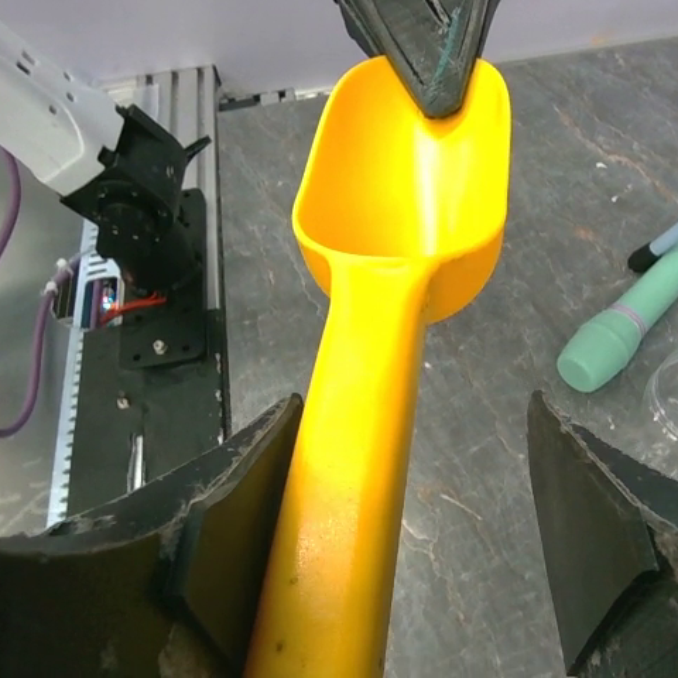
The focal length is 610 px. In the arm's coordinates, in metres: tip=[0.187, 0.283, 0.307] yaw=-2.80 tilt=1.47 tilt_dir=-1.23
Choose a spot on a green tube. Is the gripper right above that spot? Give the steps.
Green tube: at (601, 349)
Spot straight below the gripper: (418, 409)
Gap right in the image ≈ 0.130 m
Gap up in the image ≈ 0.175 m
Image right, in the arm's axes = (cos(yaw), sin(yaw)) = (cos(-2.80), sin(-2.80)) = (-0.942, -0.335)
Image up, in the arm's axes = (-sin(yaw), cos(yaw)) = (0.335, -0.942)
Move = gap right × image right + gap up × image up = 0.130 × (-0.942, -0.335) + 0.175 × (0.335, -0.942) = (-0.064, -0.208) m
Goal = tip + move = (0.187, 0.283) + (-0.064, -0.208) = (0.123, 0.075) m
Length of the move = √((-0.064)² + (-0.208)²) = 0.218 m
Lined up (within 0.02 m)? 0.218 ≥ 0.02, so no
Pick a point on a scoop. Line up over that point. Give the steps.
Scoop: at (400, 201)
Spot straight below the gripper: (418, 409)
Gap right in the image ≈ -0.007 m
Gap up in the image ≈ 0.083 m
Image right, in the arm's axes = (cos(yaw), sin(yaw)) = (cos(-2.80), sin(-2.80)) = (-0.942, -0.335)
Image up, in the arm's axes = (-sin(yaw), cos(yaw)) = (0.335, -0.942)
Move = gap right × image right + gap up × image up = -0.007 × (-0.942, -0.335) + 0.083 × (0.335, -0.942) = (0.034, -0.076) m
Goal = tip + move = (0.187, 0.283) + (0.034, -0.076) = (0.221, 0.207) m
Length of the move = √(0.034² + (-0.076)²) = 0.083 m
Lined up to begin with (within 0.02 m)? 0.083 ≥ 0.02, so no
